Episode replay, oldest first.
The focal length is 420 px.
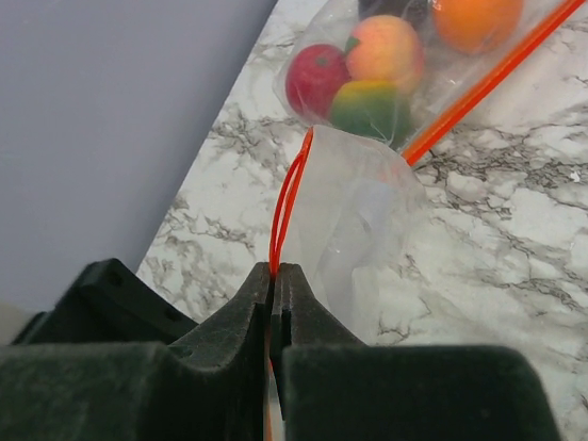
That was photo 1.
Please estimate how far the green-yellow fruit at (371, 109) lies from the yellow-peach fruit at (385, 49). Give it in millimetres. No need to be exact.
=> Looks like 58 millimeters.
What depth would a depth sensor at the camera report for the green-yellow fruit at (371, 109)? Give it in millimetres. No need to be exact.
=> Looks like 370 millimeters.
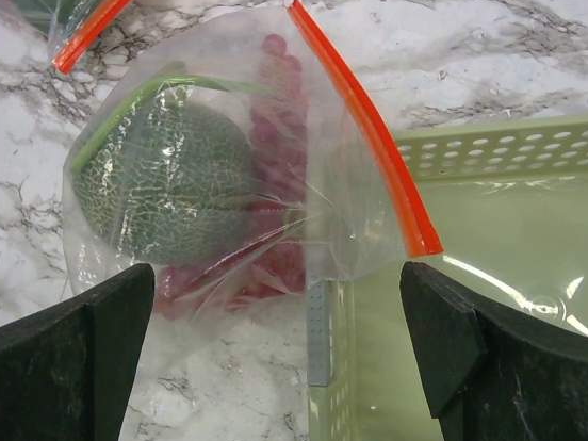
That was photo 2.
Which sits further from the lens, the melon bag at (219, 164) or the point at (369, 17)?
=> The point at (369, 17) is deeper.
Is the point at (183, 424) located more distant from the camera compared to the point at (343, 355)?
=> Yes.
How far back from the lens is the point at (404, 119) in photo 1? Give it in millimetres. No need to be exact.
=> Roughly 368 millimeters.
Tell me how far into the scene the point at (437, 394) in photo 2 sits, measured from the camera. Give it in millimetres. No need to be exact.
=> Its depth is about 115 millimeters.
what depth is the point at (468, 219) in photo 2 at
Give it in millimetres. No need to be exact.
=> Somewhere near 303 millimeters.
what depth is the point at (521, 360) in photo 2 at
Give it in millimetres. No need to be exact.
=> The point at (521, 360) in photo 2 sits about 73 millimeters away.
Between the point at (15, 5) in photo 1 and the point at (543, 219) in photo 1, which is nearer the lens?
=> The point at (543, 219) in photo 1 is closer.
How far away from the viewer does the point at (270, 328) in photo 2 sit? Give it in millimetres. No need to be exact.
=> 322 millimeters.
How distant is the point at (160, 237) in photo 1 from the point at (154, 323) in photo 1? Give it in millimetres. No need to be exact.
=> They're about 418 millimeters apart.
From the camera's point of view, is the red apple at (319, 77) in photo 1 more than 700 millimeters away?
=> No.
